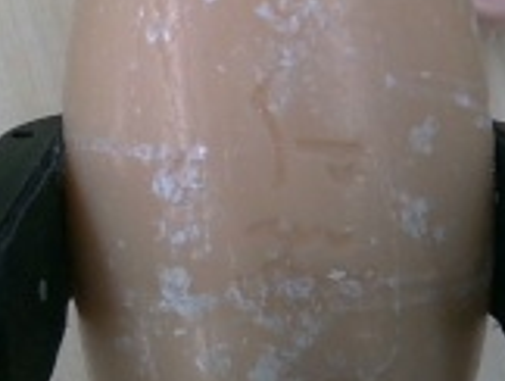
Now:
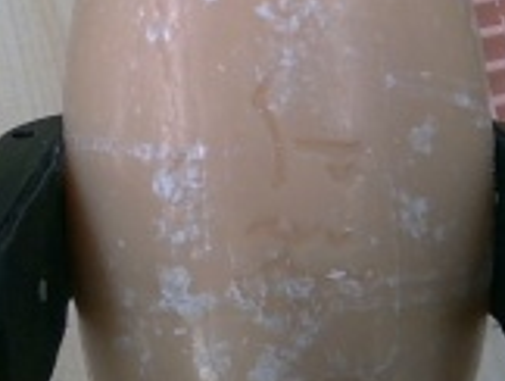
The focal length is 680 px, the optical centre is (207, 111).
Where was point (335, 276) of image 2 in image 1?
moved
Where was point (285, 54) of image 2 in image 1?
moved
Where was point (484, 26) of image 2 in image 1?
out of view
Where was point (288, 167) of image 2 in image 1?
moved
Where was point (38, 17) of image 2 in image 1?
out of view
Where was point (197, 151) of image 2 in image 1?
moved
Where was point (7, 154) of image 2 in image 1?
on the gripper
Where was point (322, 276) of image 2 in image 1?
moved
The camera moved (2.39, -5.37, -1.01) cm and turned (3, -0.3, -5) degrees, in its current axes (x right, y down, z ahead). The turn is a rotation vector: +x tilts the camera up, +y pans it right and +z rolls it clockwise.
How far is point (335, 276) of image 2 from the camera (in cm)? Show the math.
Match in image 1: it moved, so can't triangulate
Estimated depth ≈ 6.9 cm
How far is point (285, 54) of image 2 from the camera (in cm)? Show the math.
Match in image 1: it moved, so can't triangulate
Estimated depth ≈ 6.9 cm
